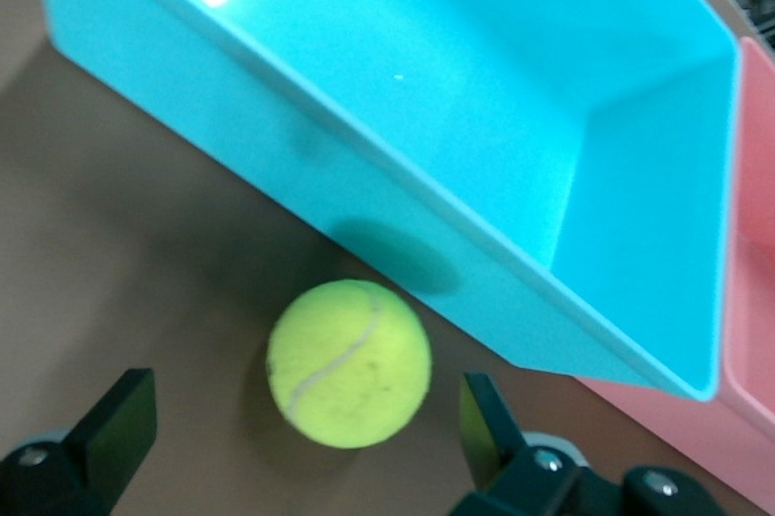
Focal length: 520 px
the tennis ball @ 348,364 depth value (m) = 0.196
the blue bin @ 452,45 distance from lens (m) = 0.347
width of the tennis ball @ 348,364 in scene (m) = 0.066
